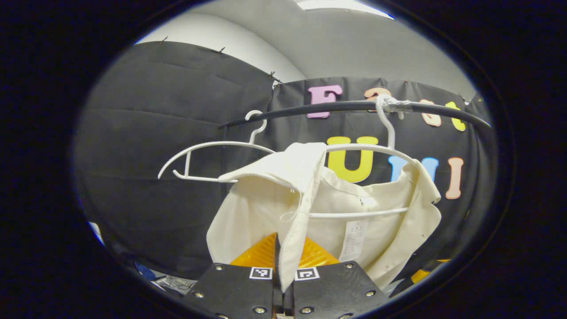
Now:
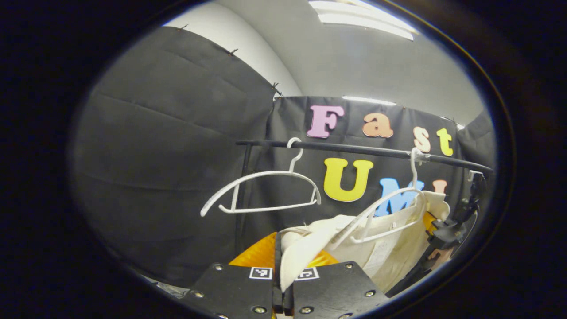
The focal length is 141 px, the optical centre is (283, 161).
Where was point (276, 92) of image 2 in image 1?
[275, 80]
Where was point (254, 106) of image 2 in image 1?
[252, 96]
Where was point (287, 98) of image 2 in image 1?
[285, 84]
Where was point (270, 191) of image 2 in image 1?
hidden
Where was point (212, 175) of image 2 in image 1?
[215, 164]
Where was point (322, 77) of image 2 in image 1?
[323, 62]
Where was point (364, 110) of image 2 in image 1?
[364, 86]
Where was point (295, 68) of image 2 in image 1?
[293, 56]
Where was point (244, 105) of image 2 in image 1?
[241, 96]
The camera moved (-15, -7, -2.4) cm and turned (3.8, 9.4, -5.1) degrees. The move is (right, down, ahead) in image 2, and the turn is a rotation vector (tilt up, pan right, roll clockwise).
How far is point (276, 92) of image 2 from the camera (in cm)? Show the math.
Match in image 1: (275, 80)
Lens distortion: too large to triangulate
Estimated depth ~ 147.3 cm
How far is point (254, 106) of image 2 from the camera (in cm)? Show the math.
Match in image 1: (252, 96)
Lens distortion: too large to triangulate
Estimated depth ~ 113.5 cm
